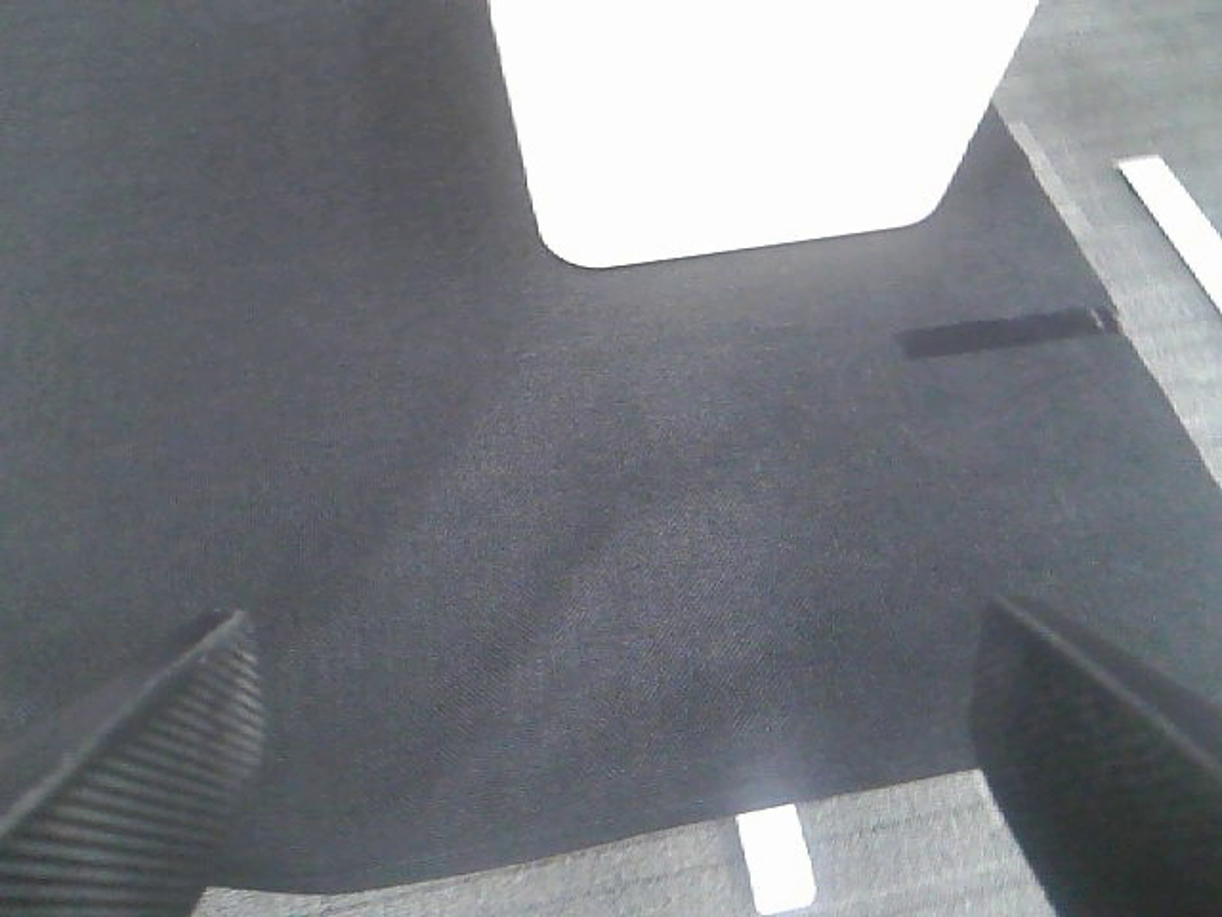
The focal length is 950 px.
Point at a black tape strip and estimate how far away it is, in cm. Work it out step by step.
Pixel: (1007, 331)
Opposite edges: (902, 346), (1116, 317)
Apparent size = √((1116 - 902)² + (346 - 317)²) = 216 px
Actual size ≈ 10.8 cm
Depth = focal length · actual size / apparent size = 950 · 10.8 / 216 = 47.5 cm
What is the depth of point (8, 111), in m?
0.559
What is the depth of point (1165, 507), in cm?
42.1
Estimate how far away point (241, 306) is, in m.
0.482
